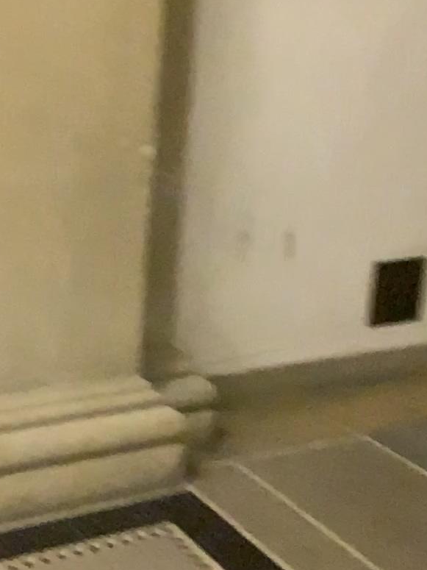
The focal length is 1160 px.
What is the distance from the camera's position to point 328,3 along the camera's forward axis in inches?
122

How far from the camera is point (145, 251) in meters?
2.68

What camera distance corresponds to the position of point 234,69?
118 inches

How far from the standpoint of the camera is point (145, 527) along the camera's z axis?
2.67m

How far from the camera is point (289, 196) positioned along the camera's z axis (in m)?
3.21

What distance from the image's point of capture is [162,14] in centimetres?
251

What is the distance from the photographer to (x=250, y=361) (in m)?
3.30

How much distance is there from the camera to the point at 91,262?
2.60 metres

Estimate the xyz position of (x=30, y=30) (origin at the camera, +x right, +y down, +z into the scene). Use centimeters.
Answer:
(-38, -52, 236)

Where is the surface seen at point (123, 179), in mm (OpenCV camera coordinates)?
(-199, -234, 2580)

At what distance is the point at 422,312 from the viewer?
3583 mm
